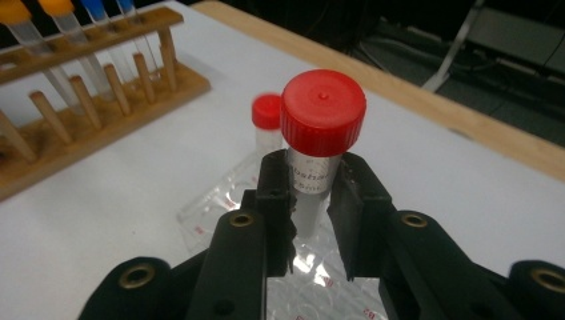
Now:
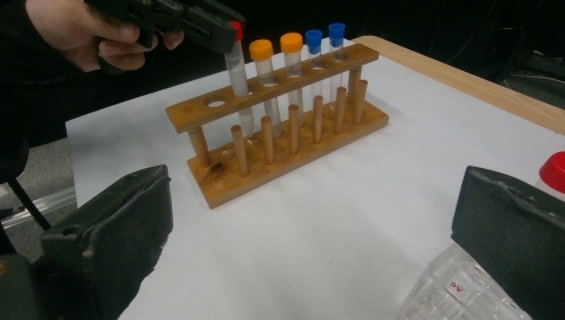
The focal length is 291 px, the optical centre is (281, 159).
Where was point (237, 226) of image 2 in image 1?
[27, 218]
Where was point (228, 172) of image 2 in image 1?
[12, 161]
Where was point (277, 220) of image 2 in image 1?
[79, 203]
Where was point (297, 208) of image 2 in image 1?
[104, 186]
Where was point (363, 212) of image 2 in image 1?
[174, 178]
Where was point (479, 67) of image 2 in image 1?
[338, 32]
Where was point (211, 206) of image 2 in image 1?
out of view
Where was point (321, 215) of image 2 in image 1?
[130, 189]
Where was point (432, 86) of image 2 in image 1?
[259, 49]
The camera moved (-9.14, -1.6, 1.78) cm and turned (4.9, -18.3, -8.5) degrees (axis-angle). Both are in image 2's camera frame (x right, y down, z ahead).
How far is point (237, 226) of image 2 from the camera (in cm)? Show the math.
Match in image 1: (27, 218)
Lens distortion: small
Corrected for the turn = (27, 218) rotated by (-4.9, 18.3, 8.5) degrees = (150, 205)
Parallax in x = 150 - 237 = -87 px
Pixels from centre = 150 - 281 = -131 px
Depth = (focal length * move right - pixels from centre * move ahead) / parallax = (291 * (-9.14) - (-131) * 1.78) / (-87) = (-2659.74 - (-233.18)) / (-87) = -2426.56 / (-87) = 27.9 cm
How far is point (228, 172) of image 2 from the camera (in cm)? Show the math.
Match in image 1: (12, 161)
Lens distortion: small
Corrected for the turn = (12, 161) rotated by (-4.9, 18.3, 8.5) degrees = (149, 157)
Parallax in x = 149 - 228 = -79 px
Pixels from centre = 149 - 281 = -132 px
Depth = (focal length * move right - pixels from centre * move ahead) / parallax = (291 * (-9.14) - (-132) * 1.78) / (-79) = (-2659.74 - (-234.96)) / (-79) = -2424.78 / (-79) = 30.7 cm
